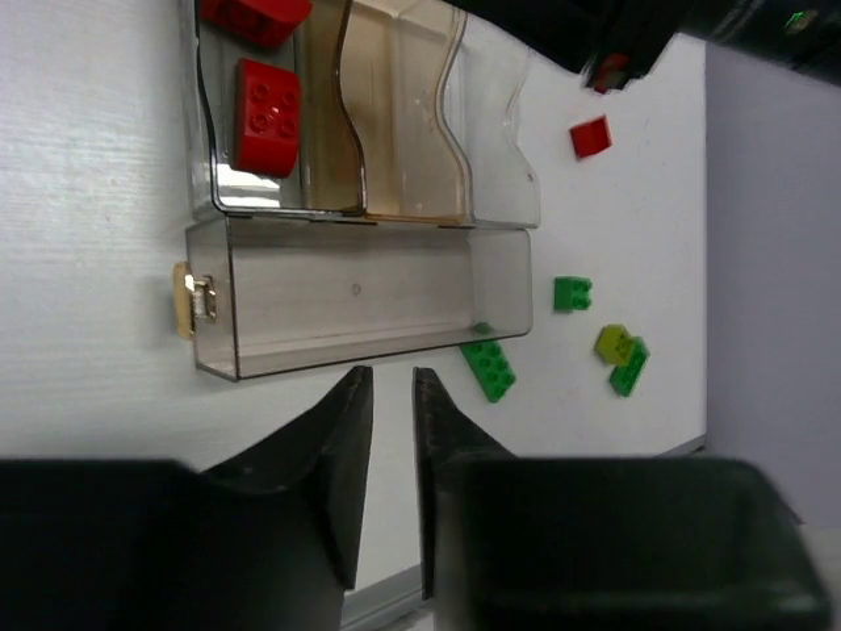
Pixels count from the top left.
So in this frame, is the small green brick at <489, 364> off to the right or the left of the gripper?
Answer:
right
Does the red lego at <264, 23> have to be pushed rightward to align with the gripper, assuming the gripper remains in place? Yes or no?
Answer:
yes
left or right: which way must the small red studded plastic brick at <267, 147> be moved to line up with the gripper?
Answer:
right
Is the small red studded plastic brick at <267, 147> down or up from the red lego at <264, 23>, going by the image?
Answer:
down
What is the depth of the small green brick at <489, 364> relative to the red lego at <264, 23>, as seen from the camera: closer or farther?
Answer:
farther
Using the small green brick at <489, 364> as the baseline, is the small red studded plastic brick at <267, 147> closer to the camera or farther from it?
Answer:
closer
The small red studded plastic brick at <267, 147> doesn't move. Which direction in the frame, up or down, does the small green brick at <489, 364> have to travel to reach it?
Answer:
up
